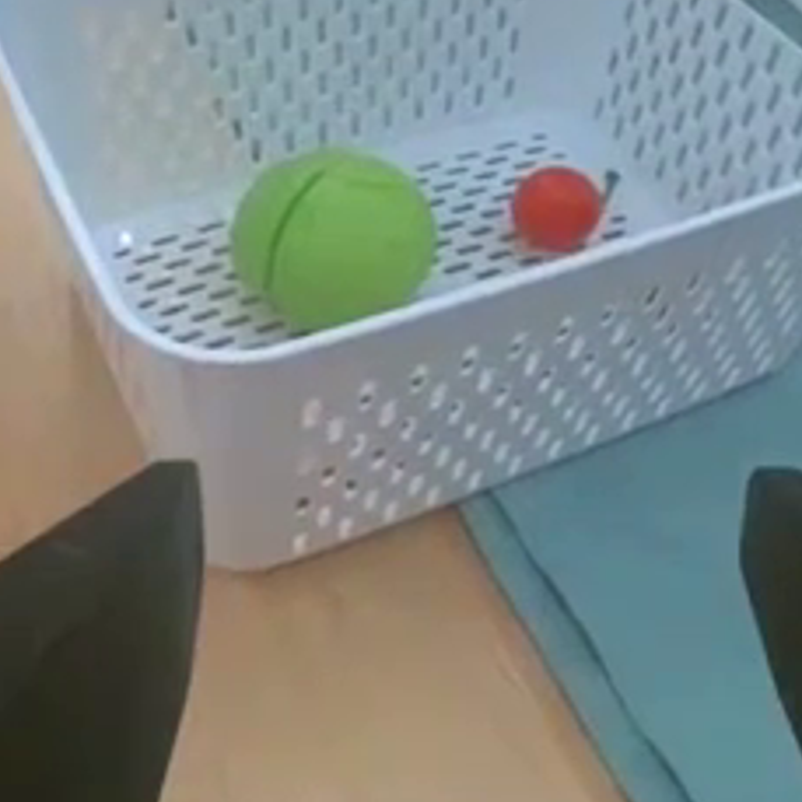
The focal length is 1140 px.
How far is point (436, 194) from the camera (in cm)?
35.5
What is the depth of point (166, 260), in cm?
32.8
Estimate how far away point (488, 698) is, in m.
0.245
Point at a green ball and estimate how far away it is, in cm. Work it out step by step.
Position in the image: (334, 232)
Opposite edges: (228, 265), (430, 207)
Apparent span = √((430 − 228)² + (265 − 207)²) = 210 px
Actual span ≈ 5.4 cm
Depth = focal length × actual span ÷ apparent span = 1140 × 5.4 ÷ 210 = 29.3 cm
